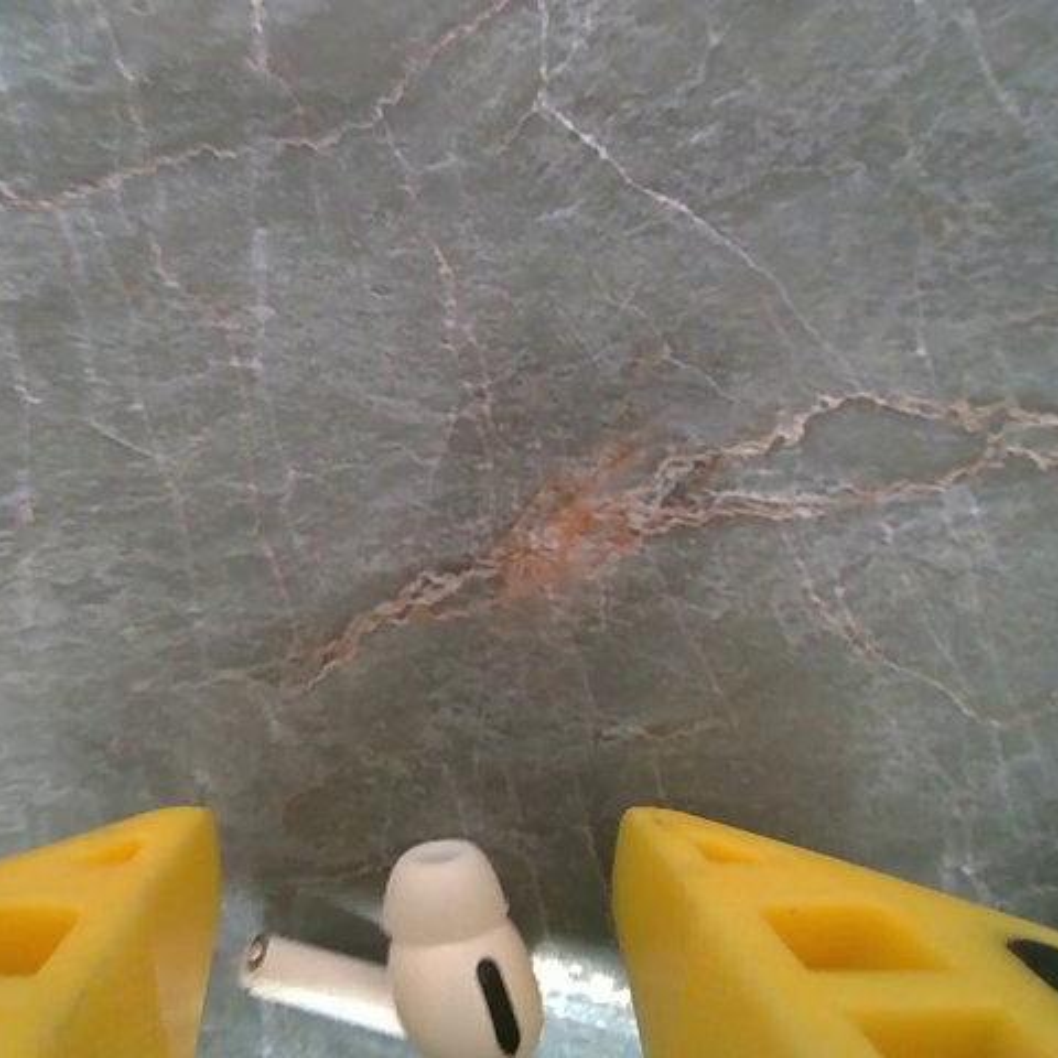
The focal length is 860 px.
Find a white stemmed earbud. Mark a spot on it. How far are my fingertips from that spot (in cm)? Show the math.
Where the fingertips would meet: at (417, 845), depth ≈ 9.3 cm
White stemmed earbud: at (466, 992), depth ≈ 8.6 cm
Forward = object depth - fingertip depth = 8.6 - 9.3 = -0.7 cm
Right of the fingertips ≈ 0.5 cm
Down from the fingertips ≈ 1.2 cm
Straight-line distance = √(forward² + right² + down²) = √((-0.7)² + 0.5² + 1.2²) = 1.5 cm
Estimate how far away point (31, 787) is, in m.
0.106
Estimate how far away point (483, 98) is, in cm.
8.8
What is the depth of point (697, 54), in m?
0.083
